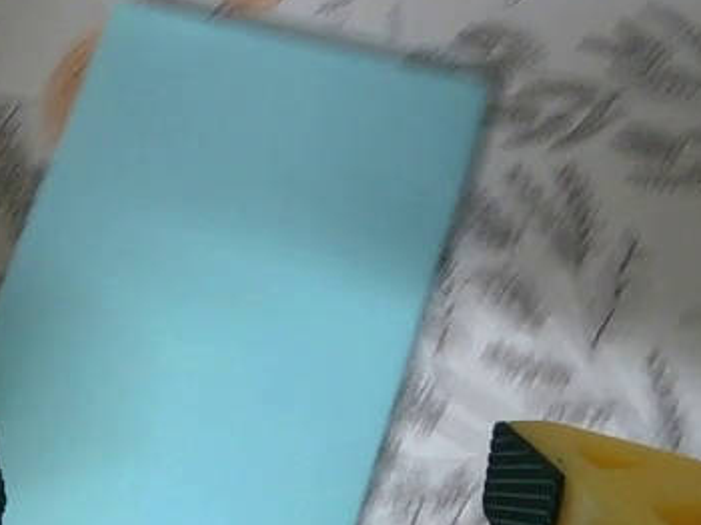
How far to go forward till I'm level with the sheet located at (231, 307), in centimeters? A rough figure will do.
Roughly 9 cm ahead of the tips.
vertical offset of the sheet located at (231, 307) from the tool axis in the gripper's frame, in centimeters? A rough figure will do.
Move the gripper 4 cm down.
